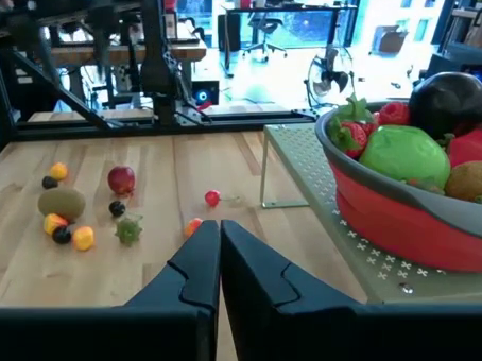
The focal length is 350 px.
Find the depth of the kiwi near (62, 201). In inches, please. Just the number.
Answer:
20.1
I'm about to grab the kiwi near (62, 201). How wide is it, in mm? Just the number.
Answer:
43
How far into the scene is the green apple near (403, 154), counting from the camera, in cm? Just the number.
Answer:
25.5
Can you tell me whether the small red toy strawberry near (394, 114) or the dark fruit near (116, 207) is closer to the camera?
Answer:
small red toy strawberry
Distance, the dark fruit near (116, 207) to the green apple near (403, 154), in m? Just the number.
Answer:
0.395
